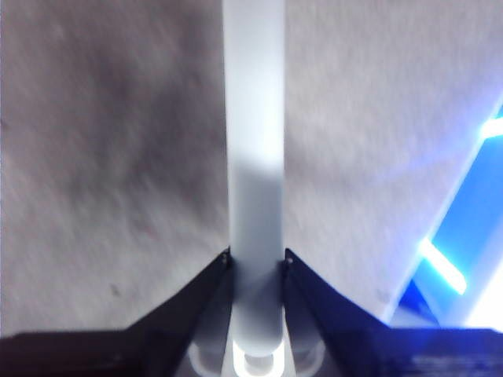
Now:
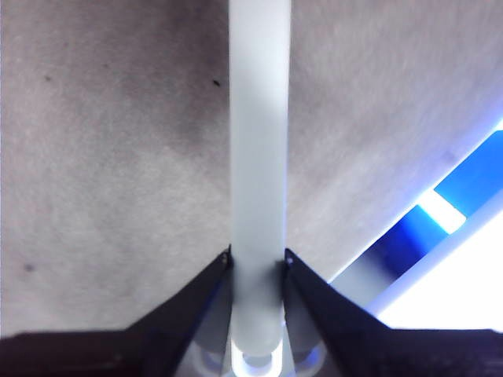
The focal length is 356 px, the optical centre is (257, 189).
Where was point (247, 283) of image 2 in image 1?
moved
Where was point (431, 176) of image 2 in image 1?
hidden
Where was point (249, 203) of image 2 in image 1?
moved
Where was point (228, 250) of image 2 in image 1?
on the gripper
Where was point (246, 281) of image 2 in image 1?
moved
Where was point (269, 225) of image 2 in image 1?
moved
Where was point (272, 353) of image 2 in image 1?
moved
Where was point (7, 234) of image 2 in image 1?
out of view
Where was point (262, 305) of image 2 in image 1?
moved
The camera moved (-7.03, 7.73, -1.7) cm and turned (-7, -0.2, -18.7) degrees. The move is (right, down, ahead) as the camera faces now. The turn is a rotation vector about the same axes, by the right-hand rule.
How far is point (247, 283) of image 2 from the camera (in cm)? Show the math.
In image 1: it moved, so can't triangulate
Estimated depth ≈ 11.6 cm
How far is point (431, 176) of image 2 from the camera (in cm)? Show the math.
In image 1: hidden, so can't triangulate
Estimated depth ≈ 23.3 cm
